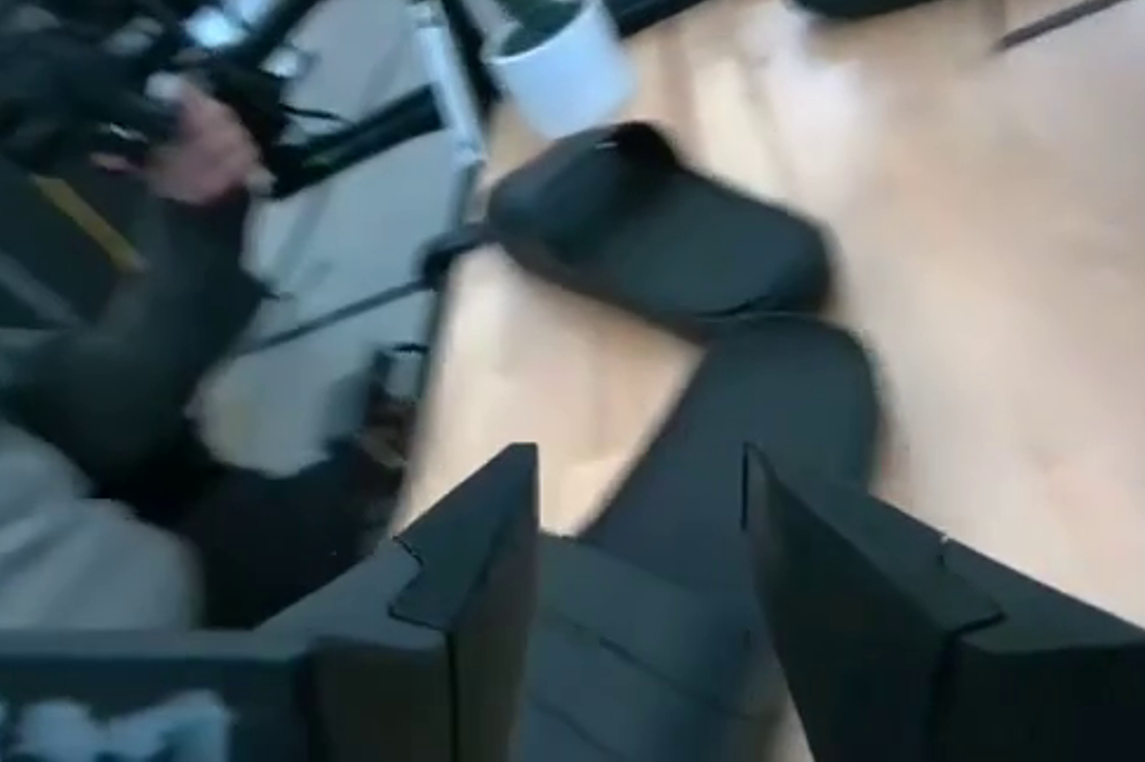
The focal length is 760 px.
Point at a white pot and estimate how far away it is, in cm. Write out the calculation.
Location: (565, 78)
Opposite edges: (511, 97), (620, 40)
Apparent span = √((620 − 511)² + (97 − 40)²) = 123 px
Real span ≈ 9.4 cm
Depth = focal length × real span ÷ apparent span = 760 × 9.4 ÷ 123 = 58.1 cm
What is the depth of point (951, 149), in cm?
38.7
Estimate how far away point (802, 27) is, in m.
0.54
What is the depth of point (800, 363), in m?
0.30
